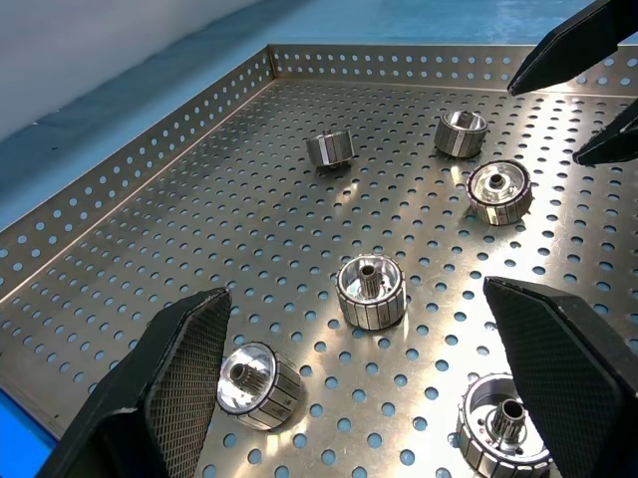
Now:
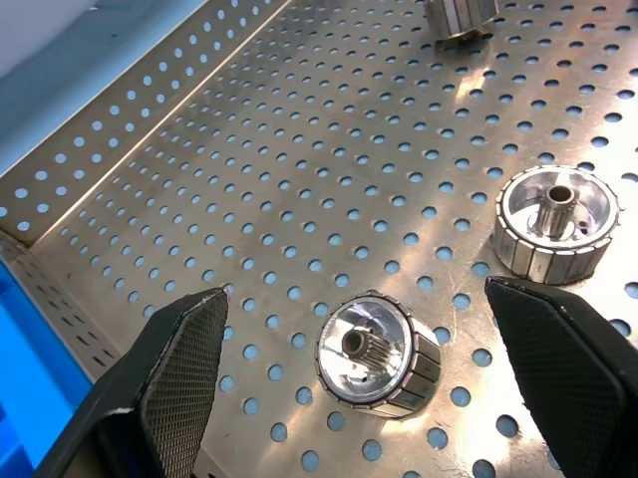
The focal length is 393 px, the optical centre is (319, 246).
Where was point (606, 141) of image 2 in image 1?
[413, 238]
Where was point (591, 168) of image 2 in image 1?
[403, 255]
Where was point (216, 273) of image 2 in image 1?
hidden
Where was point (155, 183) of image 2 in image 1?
[89, 273]
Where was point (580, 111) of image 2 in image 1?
[399, 218]
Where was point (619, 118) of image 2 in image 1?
[421, 223]
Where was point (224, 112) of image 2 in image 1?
[153, 215]
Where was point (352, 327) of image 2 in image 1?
[238, 362]
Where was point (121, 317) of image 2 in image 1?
[52, 384]
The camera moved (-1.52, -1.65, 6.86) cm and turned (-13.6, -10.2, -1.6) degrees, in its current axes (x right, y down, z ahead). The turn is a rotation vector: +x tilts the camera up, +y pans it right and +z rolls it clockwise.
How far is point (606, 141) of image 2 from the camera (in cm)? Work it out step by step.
In image 1: (413, 238)
Lens distortion: small
With the camera's turn undone = (413, 238) rotated by (13.6, 10.2, 1.6) degrees = (498, 143)
Shift in x = 498 - 606 = -108 px
Pixels from centre = 498 - 319 = 179 px
Depth = (focal length * move right - pixels from centre * move ahead) / shift = (393 * (-1.52) - 179 * 6.86) / (-108) = (-597.36 - 1227.94) / (-108) = -1825.3 / (-108) = 16.9 cm
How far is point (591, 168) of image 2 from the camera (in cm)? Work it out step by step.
In image 1: (403, 255)
Lens distortion: small
With the camera's turn undone = (403, 255) rotated by (13.6, 10.2, 1.6) degrees = (484, 162)
Shift in x = 484 - 591 = -107 px
Pixels from centre = 484 - 319 = 165 px
Depth = (focal length * move right - pixels from centre * move ahead) / shift = (393 * (-1.52) - 165 * 6.86) / (-107) = (-597.36 - 1131.9) / (-107) = -1729.26 / (-107) = 16.2 cm
